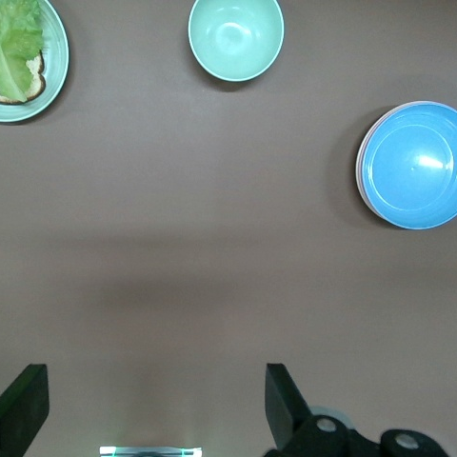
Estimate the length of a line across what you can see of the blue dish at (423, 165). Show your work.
Actual size: about 20.6 cm
Opposite edges: (418, 101), (418, 228)
Size in the image = 228 - 101 = 127 px
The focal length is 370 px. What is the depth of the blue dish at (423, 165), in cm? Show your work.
Distance = focal length * actual size / size in the image = 370 * 20.6 / 127 = 60.0 cm
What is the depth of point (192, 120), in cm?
58.2
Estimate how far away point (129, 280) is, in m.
0.630
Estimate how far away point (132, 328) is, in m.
0.649
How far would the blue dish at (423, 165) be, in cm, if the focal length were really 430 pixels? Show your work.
Distance = focal length * actual size / size in the image = 430 * 20.6 / 127 = 69.7 cm
